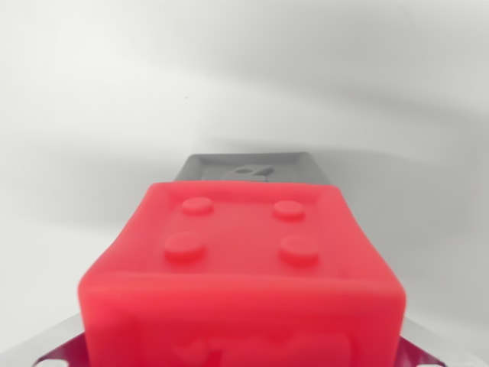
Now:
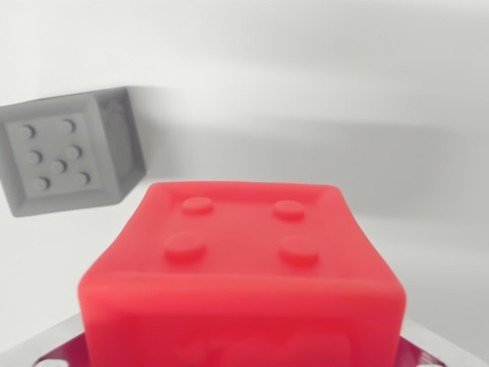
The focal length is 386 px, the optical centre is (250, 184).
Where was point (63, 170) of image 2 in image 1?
hidden
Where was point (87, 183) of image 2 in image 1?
hidden
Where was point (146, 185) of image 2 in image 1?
hidden
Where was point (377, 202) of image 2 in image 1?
out of view
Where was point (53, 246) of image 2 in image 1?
hidden
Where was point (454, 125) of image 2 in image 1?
out of view
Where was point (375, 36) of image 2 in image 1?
out of view
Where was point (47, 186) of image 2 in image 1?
hidden
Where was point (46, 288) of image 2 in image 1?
out of view
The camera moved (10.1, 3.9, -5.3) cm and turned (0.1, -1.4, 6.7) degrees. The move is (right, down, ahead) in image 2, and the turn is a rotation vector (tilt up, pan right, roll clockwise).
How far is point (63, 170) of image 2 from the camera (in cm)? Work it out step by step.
Same point in image 1: hidden, so can't triangulate
Depth by eye: about 18.8 cm
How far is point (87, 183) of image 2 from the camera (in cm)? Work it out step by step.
Same point in image 1: hidden, so can't triangulate
Depth by eye: about 19.0 cm
